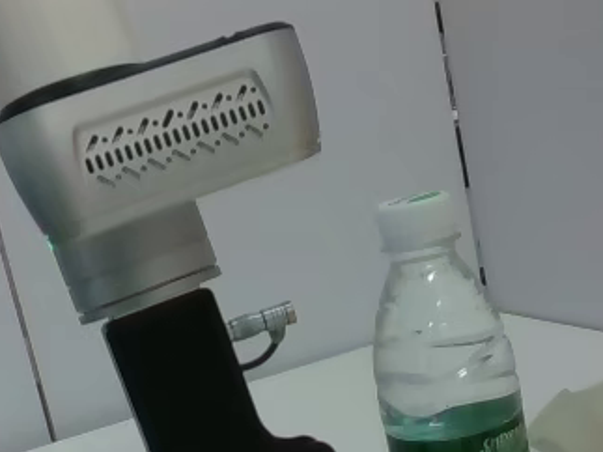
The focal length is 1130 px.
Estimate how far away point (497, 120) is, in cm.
93.1
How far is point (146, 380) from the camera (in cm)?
40.5
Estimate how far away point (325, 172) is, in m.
0.955
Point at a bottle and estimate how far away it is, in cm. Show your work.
Position in the image: (448, 385)
Endpoints: (381, 415), (519, 393)
Apparent size = sqrt((519 - 381)**2 + (415 - 393)**2) = 140 px
True size ~ 5.9 cm
Distance from the camera = focal length * true size / apparent size = 1130 * 5.9 / 140 = 47.6 cm
